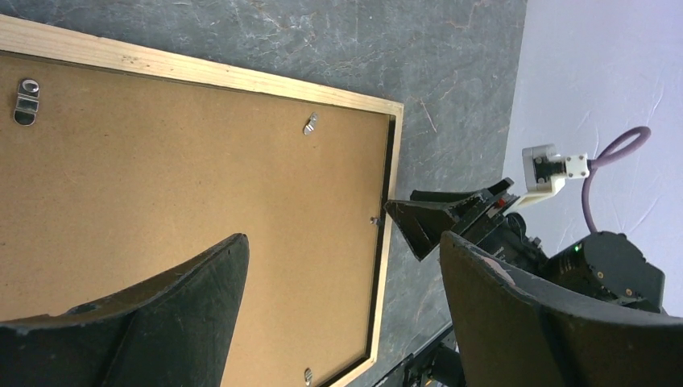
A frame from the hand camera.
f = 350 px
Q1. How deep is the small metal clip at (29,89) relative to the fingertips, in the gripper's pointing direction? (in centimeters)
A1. ~7.2 cm

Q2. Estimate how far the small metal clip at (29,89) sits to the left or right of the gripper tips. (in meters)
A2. 0.157 m left

